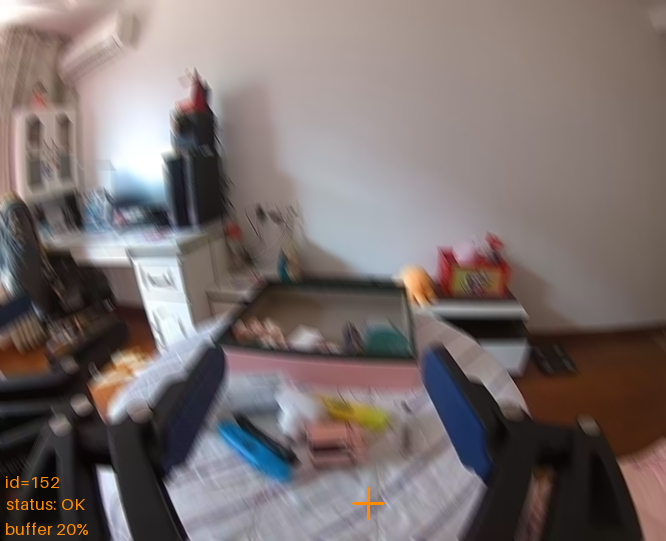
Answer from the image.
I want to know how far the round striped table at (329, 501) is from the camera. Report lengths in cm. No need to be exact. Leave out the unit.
22

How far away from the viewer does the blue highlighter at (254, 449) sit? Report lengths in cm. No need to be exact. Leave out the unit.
27

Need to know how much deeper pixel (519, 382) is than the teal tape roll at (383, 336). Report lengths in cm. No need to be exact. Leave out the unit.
83

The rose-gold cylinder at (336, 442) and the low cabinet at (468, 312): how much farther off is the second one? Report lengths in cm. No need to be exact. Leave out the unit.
95

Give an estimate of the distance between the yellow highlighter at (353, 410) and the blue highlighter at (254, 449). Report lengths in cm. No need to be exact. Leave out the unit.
12

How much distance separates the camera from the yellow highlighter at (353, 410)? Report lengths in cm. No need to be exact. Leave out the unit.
32

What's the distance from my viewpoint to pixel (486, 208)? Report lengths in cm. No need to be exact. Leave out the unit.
139

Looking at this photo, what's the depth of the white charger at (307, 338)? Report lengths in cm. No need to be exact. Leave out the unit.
45

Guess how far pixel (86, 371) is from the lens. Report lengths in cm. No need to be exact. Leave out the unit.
9

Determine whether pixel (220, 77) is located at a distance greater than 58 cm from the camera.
Yes

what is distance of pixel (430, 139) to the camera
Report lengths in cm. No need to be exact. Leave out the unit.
133

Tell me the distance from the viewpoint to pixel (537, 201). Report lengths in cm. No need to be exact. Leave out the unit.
132

